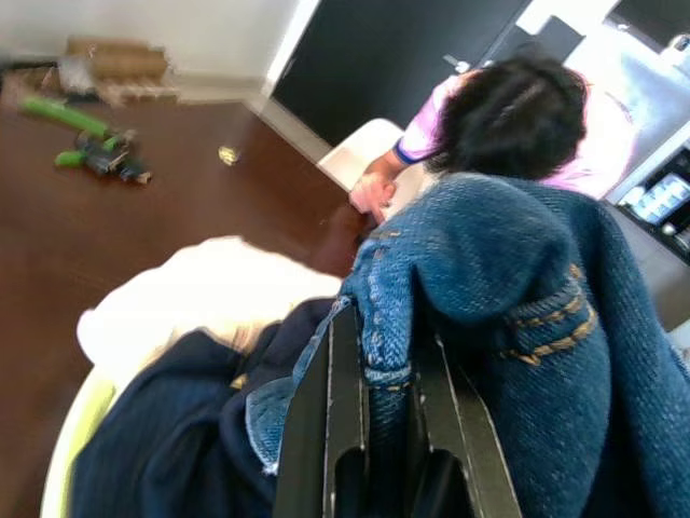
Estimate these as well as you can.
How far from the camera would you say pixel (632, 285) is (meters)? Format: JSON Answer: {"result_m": 0.095}
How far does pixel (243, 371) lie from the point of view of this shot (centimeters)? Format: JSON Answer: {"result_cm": 25.2}
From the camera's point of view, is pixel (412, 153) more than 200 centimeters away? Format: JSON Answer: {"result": false}
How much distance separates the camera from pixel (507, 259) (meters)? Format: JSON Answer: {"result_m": 0.081}
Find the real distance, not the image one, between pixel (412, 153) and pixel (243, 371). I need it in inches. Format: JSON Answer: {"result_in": 27.2}
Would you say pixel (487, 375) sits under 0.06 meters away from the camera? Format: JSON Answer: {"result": false}
